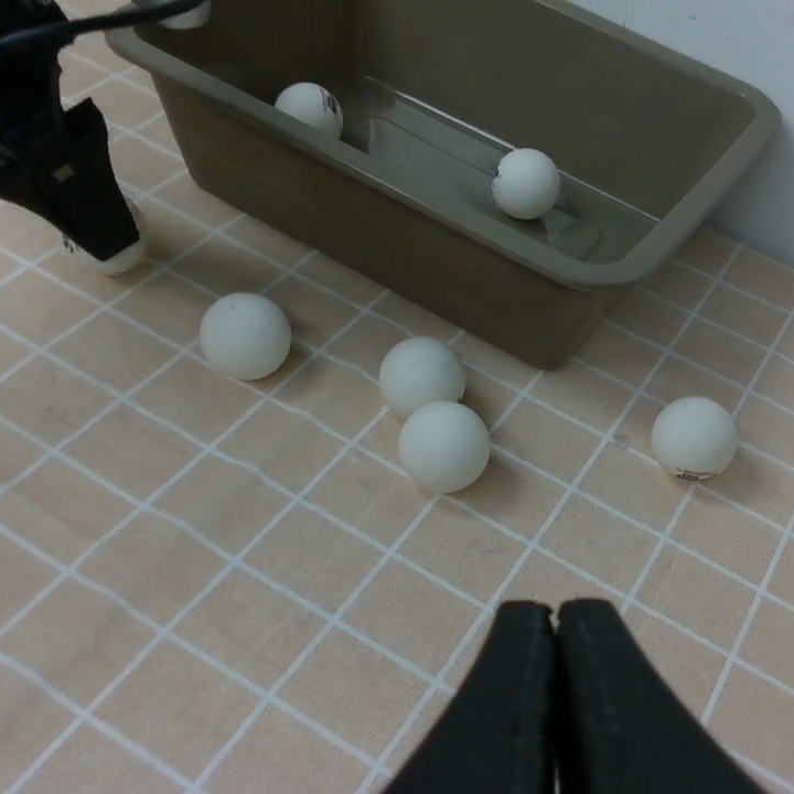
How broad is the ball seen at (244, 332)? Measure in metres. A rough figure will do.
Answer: My estimate is 0.04 m.
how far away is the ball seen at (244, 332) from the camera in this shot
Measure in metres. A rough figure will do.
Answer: It's about 0.45 m away.
